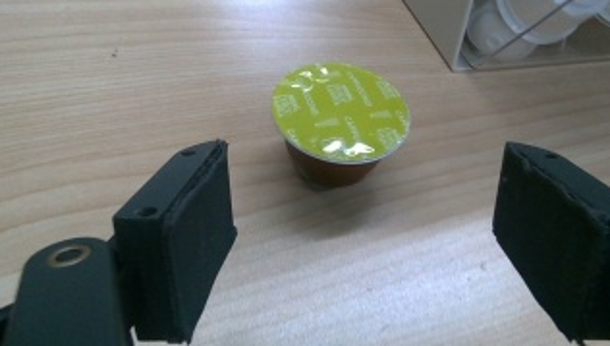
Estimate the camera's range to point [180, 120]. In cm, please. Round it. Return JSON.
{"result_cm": 20}
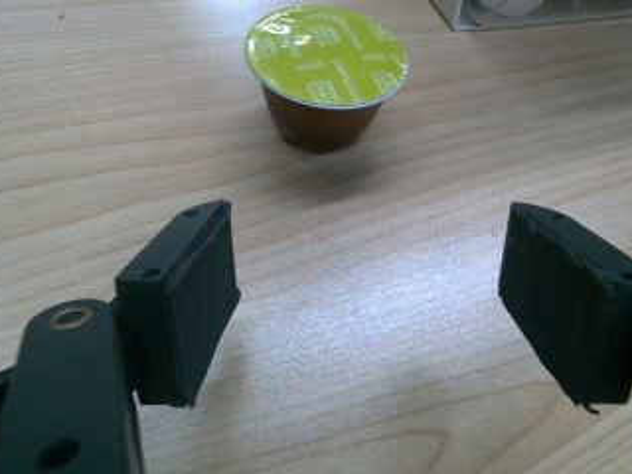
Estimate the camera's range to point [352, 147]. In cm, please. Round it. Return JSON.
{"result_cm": 17}
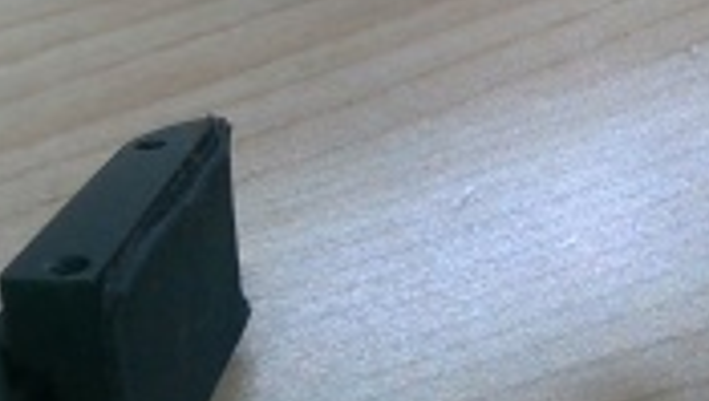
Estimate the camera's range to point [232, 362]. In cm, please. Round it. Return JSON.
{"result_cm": 11}
